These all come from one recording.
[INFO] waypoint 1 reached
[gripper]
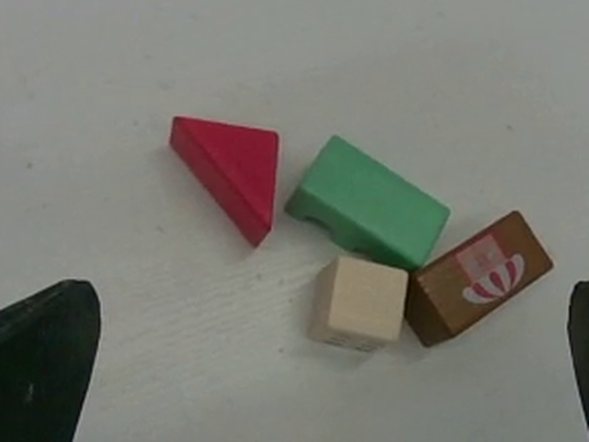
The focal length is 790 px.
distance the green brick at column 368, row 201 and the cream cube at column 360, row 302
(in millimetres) 42 millimetres
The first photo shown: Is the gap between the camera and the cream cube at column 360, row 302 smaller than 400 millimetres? Yes
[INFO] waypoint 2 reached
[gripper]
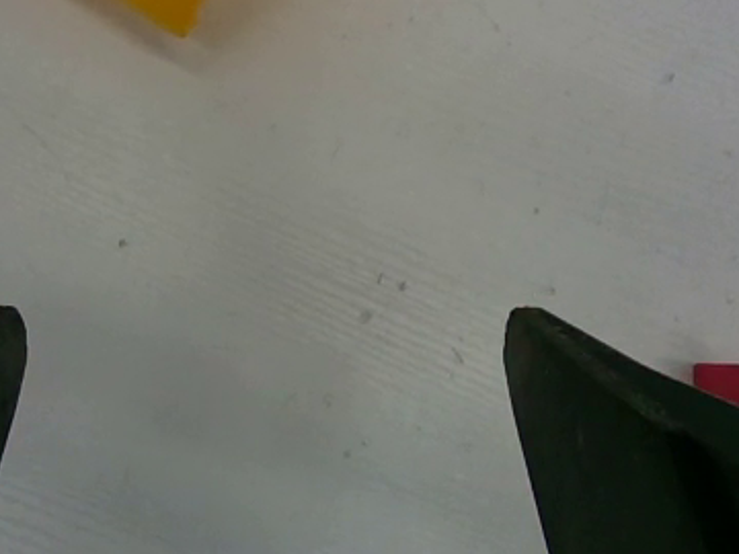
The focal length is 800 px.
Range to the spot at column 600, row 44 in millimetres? 296 millimetres
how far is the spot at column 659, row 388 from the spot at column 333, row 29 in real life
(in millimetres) 210 millimetres
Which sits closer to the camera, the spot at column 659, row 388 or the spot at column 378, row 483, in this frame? The spot at column 659, row 388
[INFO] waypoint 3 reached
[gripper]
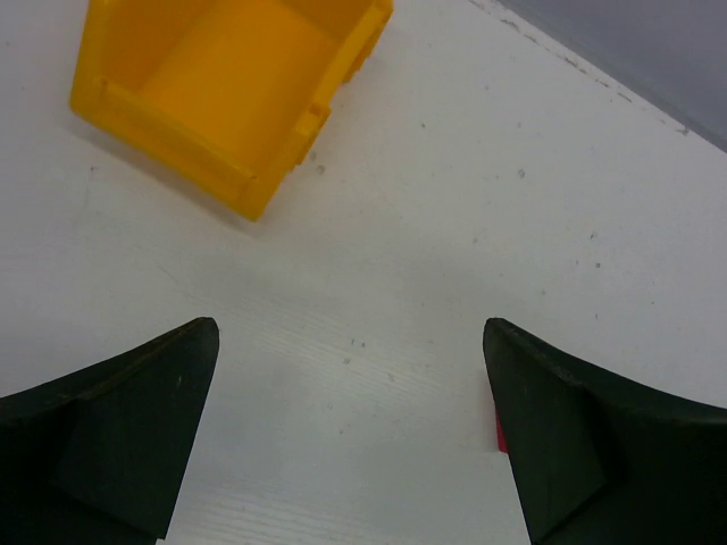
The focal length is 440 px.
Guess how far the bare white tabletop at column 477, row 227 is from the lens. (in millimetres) 357 millimetres
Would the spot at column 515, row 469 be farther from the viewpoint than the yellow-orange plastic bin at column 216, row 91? No
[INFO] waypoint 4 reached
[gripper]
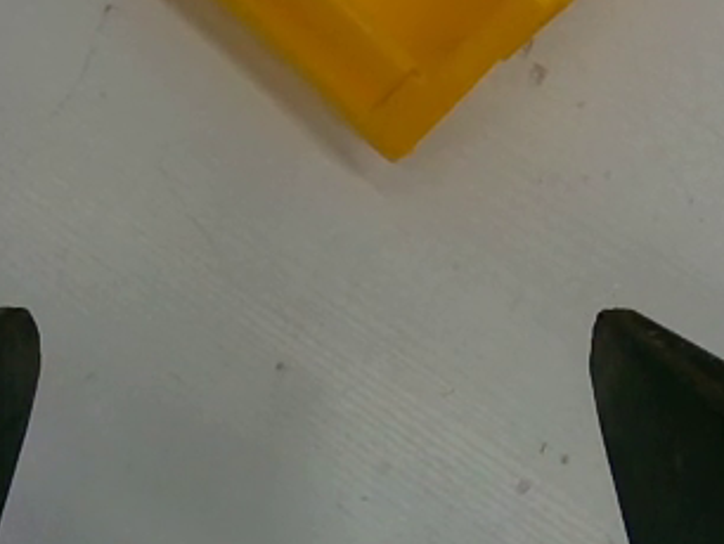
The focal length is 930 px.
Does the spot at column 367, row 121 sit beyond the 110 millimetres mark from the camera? Yes
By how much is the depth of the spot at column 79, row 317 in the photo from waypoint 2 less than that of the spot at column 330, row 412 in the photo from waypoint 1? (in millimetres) 66 millimetres
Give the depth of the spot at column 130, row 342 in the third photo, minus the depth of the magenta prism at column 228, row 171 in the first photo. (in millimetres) -55 millimetres
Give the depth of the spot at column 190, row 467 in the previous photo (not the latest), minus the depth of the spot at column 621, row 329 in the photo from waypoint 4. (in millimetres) 116 millimetres
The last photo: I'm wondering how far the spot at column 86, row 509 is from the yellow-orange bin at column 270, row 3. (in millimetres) 153 millimetres
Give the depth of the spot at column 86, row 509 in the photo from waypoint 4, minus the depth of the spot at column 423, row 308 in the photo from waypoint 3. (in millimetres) -62 millimetres
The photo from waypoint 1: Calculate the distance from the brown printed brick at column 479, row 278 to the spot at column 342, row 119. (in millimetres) 99 millimetres
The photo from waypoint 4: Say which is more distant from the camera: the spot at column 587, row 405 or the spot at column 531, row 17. The spot at column 587, row 405
